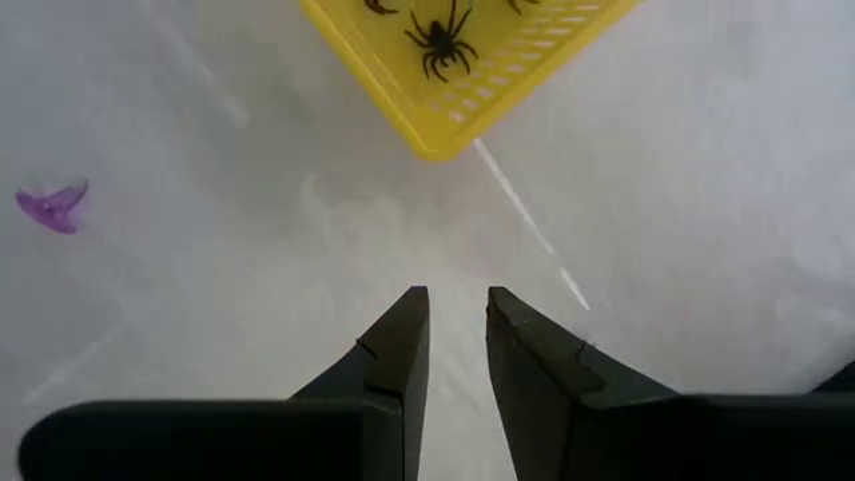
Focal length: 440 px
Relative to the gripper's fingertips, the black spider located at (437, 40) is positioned 1 centimeter left, 7 centimeters up and 11 centimeters forward.
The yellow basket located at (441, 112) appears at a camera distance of 18 centimeters.
